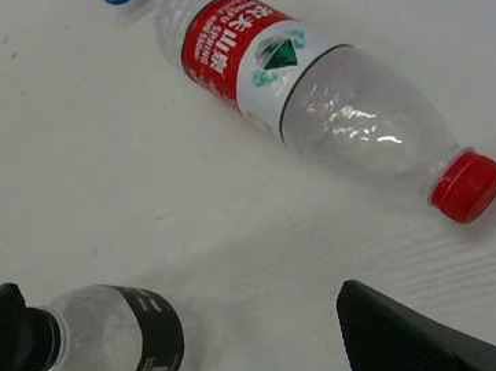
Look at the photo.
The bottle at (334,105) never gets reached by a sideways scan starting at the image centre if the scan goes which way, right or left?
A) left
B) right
A) left
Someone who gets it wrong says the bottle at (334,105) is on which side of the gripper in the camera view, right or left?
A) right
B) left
B) left
